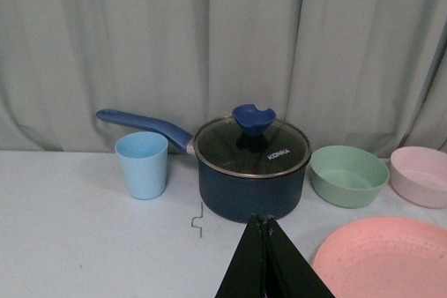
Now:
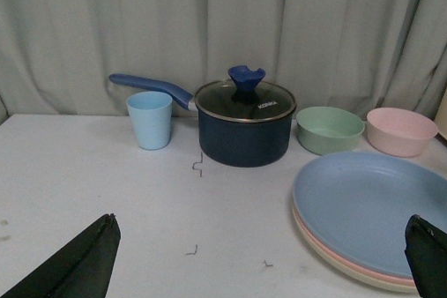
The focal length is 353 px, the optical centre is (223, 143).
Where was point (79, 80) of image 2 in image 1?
[63, 117]
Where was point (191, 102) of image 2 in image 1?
[190, 146]
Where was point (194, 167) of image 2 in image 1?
[193, 224]
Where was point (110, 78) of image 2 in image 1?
[98, 115]
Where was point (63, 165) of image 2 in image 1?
[41, 220]
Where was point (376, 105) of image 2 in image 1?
[400, 142]
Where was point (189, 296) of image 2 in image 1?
out of view
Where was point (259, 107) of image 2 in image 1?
[269, 157]
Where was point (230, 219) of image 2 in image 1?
out of view
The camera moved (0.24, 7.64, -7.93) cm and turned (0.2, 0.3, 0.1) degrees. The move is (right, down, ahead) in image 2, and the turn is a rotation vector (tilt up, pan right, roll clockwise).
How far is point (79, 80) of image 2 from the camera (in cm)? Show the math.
Same point in image 1: (63, 117)
Lens distortion: small
Without the rotation = (63, 117) rotated by (-0.2, -0.3, -0.1) degrees = (61, 118)
Disparity in y = 118 - 80 = 38 px
Pixels from centre = 118 - 143 = -25 px
Depth = (focal length * move down - pixels from centre * move ahead) / disparity = (353 * 7.64 - (-25) * (-7.93)) / 38 = (2696.92 - 198.25) / 38 = 2498.67 / 38 = 65.8 cm
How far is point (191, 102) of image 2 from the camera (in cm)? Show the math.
Same point in image 1: (190, 146)
Lens distortion: small
Without the rotation = (190, 146) rotated by (-0.2, -0.3, -0.1) degrees = (188, 147)
Disparity in y = 147 - 102 = 45 px
Pixels from centre = 147 - 143 = 4 px
Depth = (focal length * move down - pixels from centre * move ahead) / disparity = (353 * 7.64 - 4 * (-7.93)) / 45 = (2696.92 - (-31.72)) / 45 = 2728.64 / 45 = 60.6 cm
